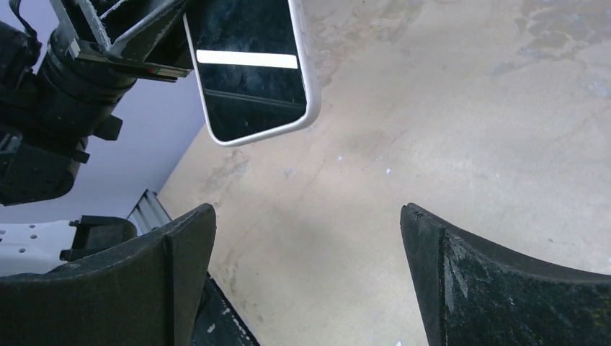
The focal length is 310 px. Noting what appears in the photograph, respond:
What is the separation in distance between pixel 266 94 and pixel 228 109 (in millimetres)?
28

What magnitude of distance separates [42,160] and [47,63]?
85 mm

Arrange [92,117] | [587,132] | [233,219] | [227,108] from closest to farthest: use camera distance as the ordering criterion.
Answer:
[227,108] → [587,132] → [92,117] → [233,219]

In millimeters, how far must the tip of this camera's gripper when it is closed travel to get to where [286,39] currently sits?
84

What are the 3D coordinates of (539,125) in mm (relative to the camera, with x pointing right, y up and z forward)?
(191, 44, 259)

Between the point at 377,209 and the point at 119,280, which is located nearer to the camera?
the point at 119,280

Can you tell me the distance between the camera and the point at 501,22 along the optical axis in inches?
12.92

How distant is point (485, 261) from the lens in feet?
0.26

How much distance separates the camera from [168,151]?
68.9 centimetres

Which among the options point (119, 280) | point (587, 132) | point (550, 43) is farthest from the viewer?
point (550, 43)

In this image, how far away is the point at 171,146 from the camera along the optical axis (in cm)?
68.8

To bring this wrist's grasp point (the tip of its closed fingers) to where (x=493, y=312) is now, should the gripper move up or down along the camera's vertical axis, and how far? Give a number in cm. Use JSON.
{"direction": "down", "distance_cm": 1.7}

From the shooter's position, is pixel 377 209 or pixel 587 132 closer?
pixel 587 132

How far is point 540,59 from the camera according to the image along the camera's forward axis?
0.28 metres

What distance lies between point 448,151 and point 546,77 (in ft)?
0.34

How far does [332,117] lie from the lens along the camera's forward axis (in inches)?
16.79

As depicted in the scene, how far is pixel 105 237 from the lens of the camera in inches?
15.19

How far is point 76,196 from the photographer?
615mm

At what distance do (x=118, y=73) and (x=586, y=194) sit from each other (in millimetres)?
333

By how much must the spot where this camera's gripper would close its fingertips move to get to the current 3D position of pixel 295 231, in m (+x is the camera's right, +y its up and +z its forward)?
(-0.017, -0.048, 0.226)

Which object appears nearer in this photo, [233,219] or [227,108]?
[227,108]

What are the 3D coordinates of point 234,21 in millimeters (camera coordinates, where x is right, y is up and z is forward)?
(-42, 85, 168)

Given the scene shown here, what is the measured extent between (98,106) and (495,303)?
29.6 cm

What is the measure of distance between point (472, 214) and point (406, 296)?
0.09 meters

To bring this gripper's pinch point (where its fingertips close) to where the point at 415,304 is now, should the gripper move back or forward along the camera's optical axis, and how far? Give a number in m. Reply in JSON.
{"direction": "forward", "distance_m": 0.108}

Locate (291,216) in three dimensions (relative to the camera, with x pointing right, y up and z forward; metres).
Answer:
(-0.025, -0.048, 0.391)

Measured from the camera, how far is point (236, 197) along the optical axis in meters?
0.48
